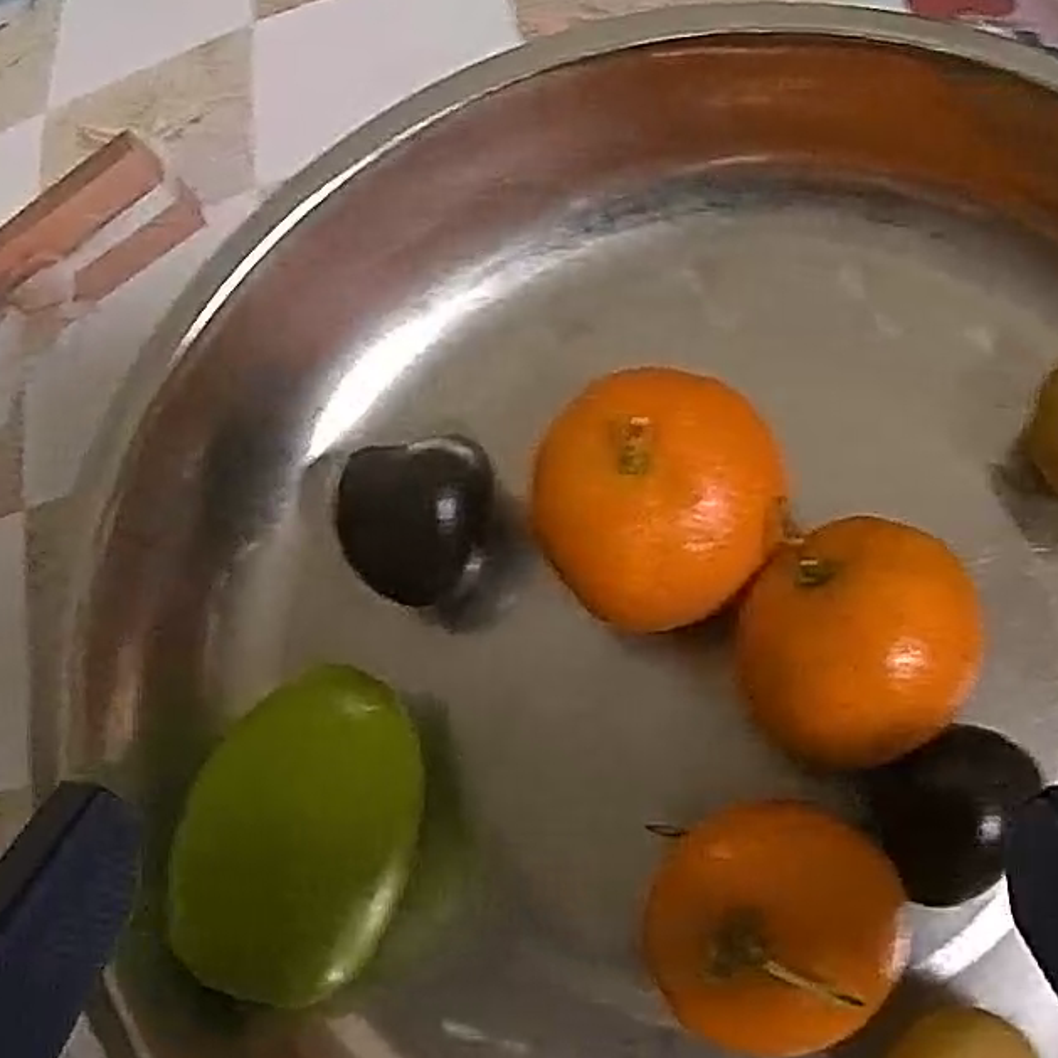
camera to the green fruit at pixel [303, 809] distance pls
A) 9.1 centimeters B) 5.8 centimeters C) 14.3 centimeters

C

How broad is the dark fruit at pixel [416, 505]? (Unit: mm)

26 millimeters

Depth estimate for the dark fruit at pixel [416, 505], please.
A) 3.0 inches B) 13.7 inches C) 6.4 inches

C

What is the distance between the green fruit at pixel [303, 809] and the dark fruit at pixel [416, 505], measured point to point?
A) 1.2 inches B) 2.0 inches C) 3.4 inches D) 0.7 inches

B

